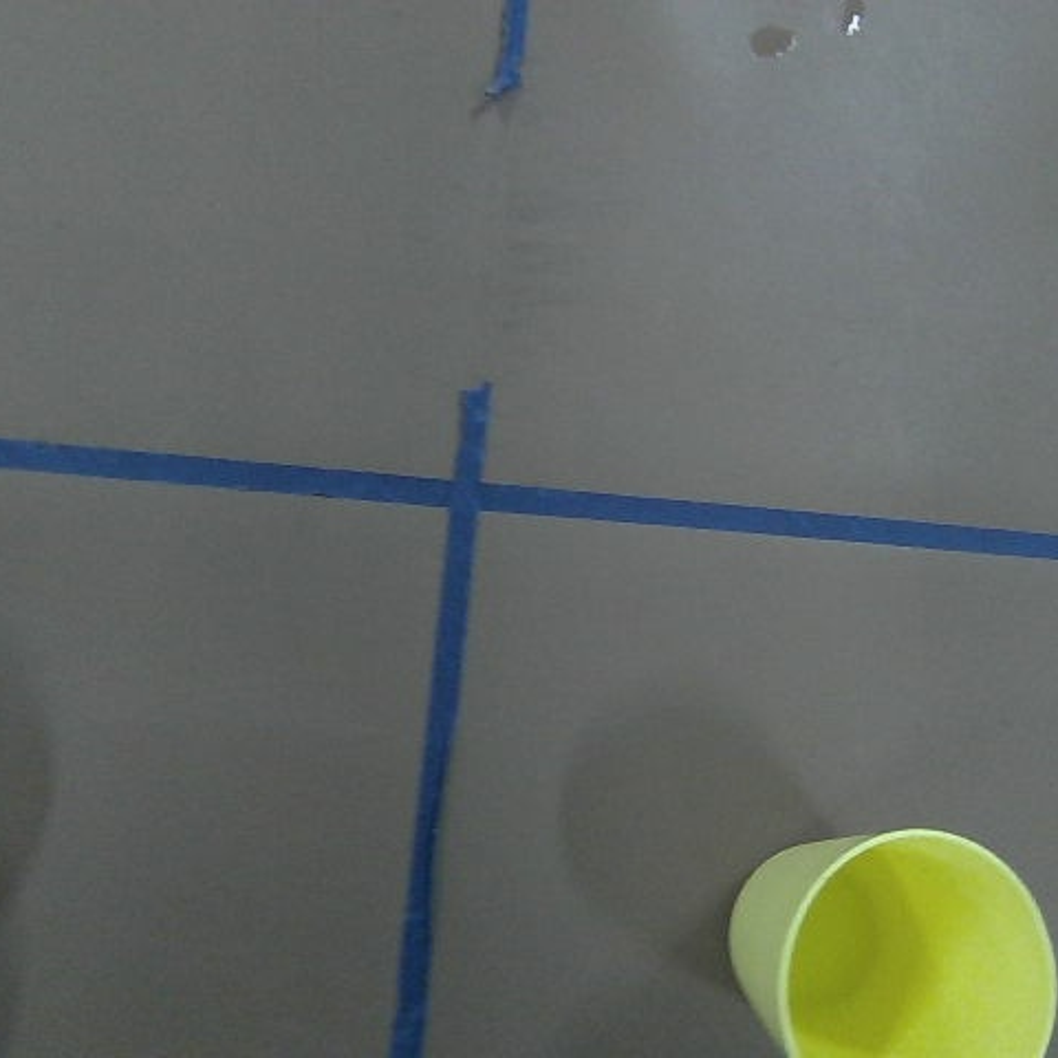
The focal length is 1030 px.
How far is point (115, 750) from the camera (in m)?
0.309
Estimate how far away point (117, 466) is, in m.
0.327
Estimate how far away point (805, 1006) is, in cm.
32.9
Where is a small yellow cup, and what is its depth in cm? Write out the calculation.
Location: (891, 946)
Opposite edges: (730, 943), (1050, 943)
Apparent size = 1050 − 730 = 320 px
True size ≈ 9.3 cm
Distance from the camera = focal length × true size ÷ apparent size = 1030 × 9.3 ÷ 320 = 29.9 cm
